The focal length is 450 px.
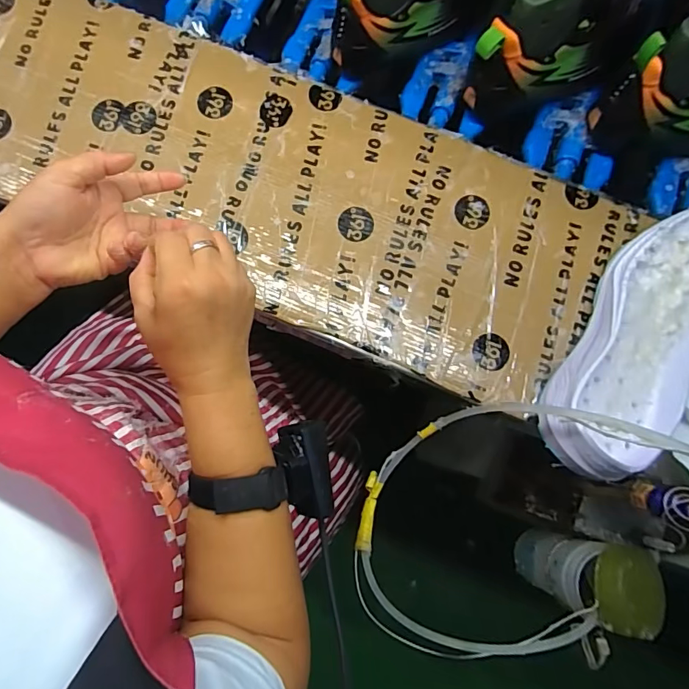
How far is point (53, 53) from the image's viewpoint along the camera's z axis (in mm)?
417

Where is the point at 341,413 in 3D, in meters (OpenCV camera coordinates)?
(-0.012, 0.100, 0.661)

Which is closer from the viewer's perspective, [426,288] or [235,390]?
[235,390]

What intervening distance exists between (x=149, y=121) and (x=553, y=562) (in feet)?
1.993

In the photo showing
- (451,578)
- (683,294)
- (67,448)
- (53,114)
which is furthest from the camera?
(451,578)

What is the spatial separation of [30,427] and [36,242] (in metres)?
0.138

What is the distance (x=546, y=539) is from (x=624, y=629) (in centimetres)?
12.1

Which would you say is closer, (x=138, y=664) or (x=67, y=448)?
(x=138, y=664)

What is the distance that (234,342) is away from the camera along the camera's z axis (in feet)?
0.969

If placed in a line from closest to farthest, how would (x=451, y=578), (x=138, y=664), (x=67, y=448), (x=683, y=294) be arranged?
1. (x=138, y=664)
2. (x=67, y=448)
3. (x=683, y=294)
4. (x=451, y=578)

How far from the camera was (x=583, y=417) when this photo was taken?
35.9cm

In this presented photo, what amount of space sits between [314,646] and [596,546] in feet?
2.799

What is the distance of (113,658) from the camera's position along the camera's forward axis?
15.3 cm

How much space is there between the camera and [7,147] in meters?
0.393

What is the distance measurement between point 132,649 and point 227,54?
1.660ft

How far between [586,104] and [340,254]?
13.53 inches

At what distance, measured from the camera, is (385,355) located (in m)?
0.421

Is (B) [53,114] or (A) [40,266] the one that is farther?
(B) [53,114]

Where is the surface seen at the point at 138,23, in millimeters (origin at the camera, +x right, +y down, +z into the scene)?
(-213, -328, 437)

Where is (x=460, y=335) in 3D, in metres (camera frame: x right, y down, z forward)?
(0.099, -0.008, 0.438)

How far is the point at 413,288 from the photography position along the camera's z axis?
1.437ft

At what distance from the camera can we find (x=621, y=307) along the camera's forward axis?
43.4cm

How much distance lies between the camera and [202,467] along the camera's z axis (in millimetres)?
290
